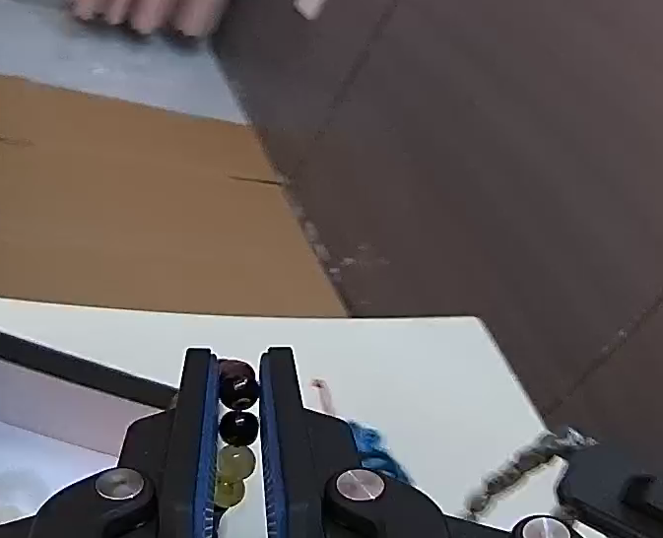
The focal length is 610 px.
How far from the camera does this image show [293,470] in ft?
0.29

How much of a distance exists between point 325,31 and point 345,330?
1019 mm

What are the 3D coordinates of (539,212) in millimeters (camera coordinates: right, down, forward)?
(294, -73, 817)

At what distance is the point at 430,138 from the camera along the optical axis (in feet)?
3.26

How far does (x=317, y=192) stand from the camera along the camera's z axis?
1230 mm

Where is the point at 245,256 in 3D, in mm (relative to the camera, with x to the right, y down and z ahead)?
(-156, -22, 1100)

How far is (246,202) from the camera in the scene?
122.2cm

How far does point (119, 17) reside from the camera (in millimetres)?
1405

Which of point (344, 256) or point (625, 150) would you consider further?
point (344, 256)

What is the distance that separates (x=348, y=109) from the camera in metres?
1.17

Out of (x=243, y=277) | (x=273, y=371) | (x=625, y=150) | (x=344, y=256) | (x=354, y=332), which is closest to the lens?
(x=273, y=371)

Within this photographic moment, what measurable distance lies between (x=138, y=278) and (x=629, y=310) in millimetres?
721

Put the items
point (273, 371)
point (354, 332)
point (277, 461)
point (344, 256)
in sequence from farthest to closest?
point (344, 256), point (354, 332), point (273, 371), point (277, 461)

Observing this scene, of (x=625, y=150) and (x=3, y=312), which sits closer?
(x=3, y=312)

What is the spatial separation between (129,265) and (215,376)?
2.890ft

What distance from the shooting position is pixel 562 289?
2.558 ft

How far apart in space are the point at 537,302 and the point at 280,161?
28.90 inches

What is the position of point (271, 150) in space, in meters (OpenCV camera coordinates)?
(-0.137, -0.273, 1.380)

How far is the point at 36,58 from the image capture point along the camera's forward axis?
1.22m

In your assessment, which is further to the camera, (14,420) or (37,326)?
(37,326)

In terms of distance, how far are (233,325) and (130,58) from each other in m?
1.32

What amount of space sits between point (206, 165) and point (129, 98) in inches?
10.34

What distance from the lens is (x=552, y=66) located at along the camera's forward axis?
0.80 m
